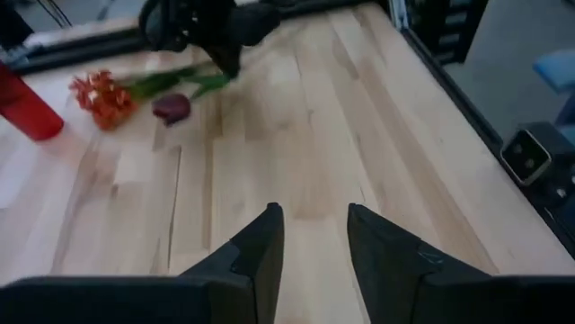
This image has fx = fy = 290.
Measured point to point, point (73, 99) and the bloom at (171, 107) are 8.7 inches apart.
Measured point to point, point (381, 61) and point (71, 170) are 18.6 inches apart.
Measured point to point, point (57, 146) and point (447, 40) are 30.4 inches apart.
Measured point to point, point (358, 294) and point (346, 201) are 3.7 inches apart.
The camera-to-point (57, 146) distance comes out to 16.8 inches.
